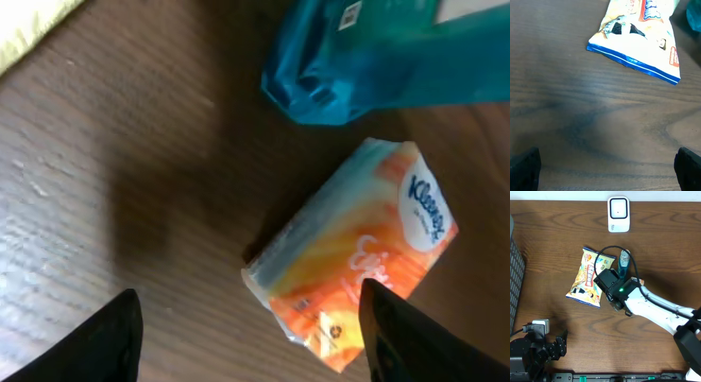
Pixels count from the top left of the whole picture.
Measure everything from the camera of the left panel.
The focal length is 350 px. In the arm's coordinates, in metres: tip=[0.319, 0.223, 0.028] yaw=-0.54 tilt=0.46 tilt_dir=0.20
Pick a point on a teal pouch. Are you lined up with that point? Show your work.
Teal pouch: pixel (415, 53)
Going straight down, the gripper lands at: (205, 269)
Gap right in the image ≈ 0.024 m
Gap up in the image ≈ 0.065 m
Image right, in the arm's axes = (cos(yaw), sin(yaw)) = (cos(-0.54), sin(-0.54)) = (0.858, -0.514)
Image up, in the arm's axes = (-sin(yaw), cos(yaw)) = (0.514, 0.858)
Move = gap right * image right + gap up * image up = 0.024 * (0.858, -0.514) + 0.065 * (0.514, 0.858) = (0.054, 0.043) m
Goal = tip + move = (0.319, 0.223) + (0.054, 0.043) = (0.373, 0.266) m
Distance to move = sqrt(0.054^2 + 0.043^2) = 0.069 m
Lined up (within 0.02 m)? 0.069 >= 0.02, so no
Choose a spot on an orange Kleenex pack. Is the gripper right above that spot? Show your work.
Orange Kleenex pack: pixel (360, 265)
Going straight down, the gripper lands at: (205, 269)
Gap right in the image ≈ 0.047 m
Gap up in the image ≈ 0.006 m
Image right, in the arm's axes = (cos(yaw), sin(yaw)) = (cos(-0.54), sin(-0.54)) = (0.858, -0.514)
Image up, in the arm's axes = (-sin(yaw), cos(yaw)) = (0.514, 0.858)
Move = gap right * image right + gap up * image up = 0.047 * (0.858, -0.514) + 0.006 * (0.514, 0.858) = (0.043, -0.019) m
Goal = tip + move = (0.319, 0.223) + (0.043, -0.019) = (0.362, 0.204) m
Distance to move = sqrt(0.043^2 + (-0.019)^2) = 0.047 m
Lined up (within 0.02 m)? 0.047 >= 0.02, so no
